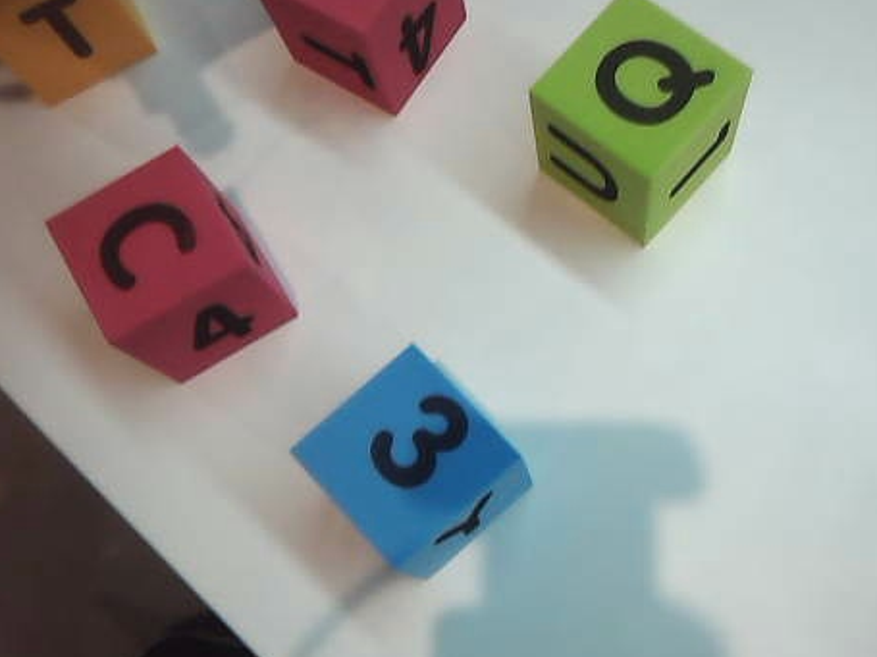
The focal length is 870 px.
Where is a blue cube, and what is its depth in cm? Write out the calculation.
Pixel: (409, 455)
Edges: (354, 395), (477, 533)
Apparent size = sqrt((477 - 354)^2 + (533 - 395)^2) = 185 px
Real size ≈ 6.0 cm
Depth = focal length * real size / apparent size = 870 * 6.0 / 185 = 28.2 cm
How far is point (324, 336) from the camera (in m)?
0.324
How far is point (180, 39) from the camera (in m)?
0.358
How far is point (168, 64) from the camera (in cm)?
35.6
